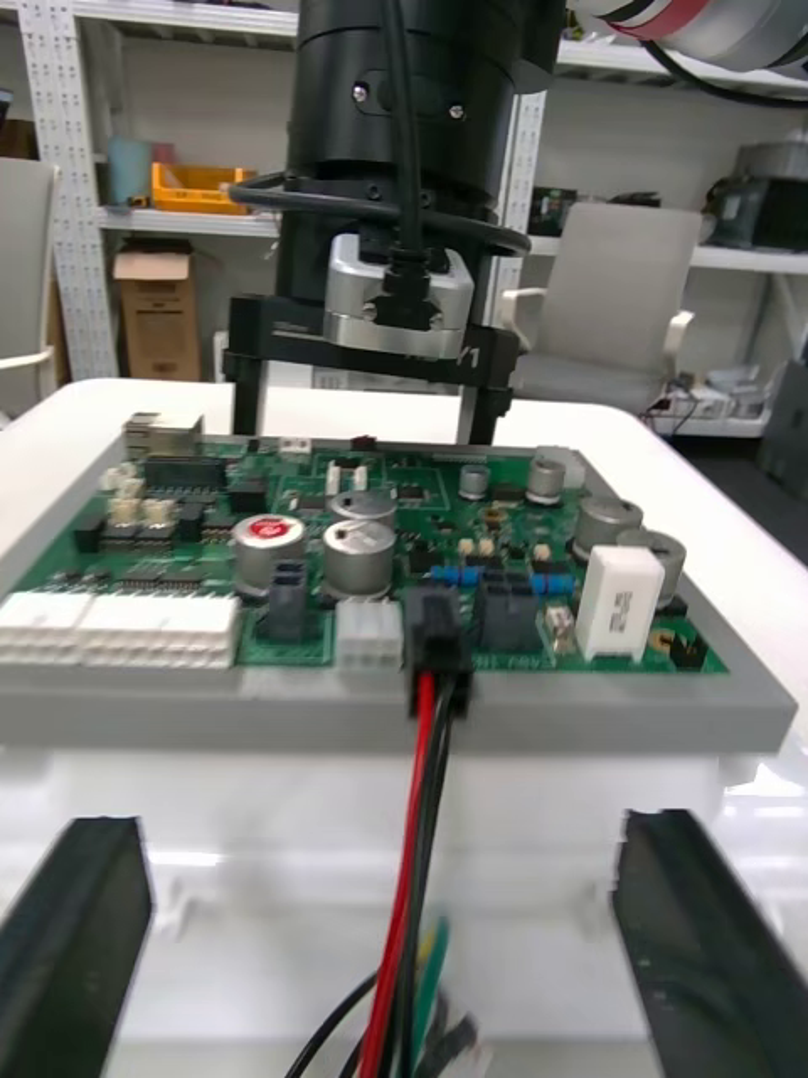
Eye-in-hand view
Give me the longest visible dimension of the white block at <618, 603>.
Approx. 2.4 cm.
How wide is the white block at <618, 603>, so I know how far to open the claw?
Approx. 1.6 cm.
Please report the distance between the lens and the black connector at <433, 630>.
Approx. 13.7 cm.
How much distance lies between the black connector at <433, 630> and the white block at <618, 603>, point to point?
Approx. 4.2 cm.
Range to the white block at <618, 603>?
Approx. 14.5 cm.
